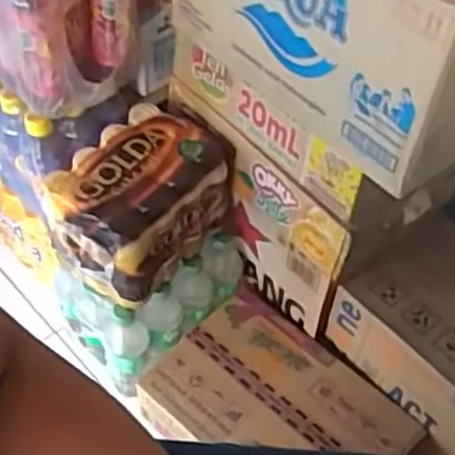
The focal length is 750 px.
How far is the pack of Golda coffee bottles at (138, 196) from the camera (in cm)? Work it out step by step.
Edge pixels: (72, 264), (219, 136)
True size ~ 24.6 cm
Size in the image = sqrt((219 - 72)**2 + (264 - 136)**2) = 195 px
Depth = focal length * true size / size in the image = 750 * 24.6 / 195 = 94.6 cm
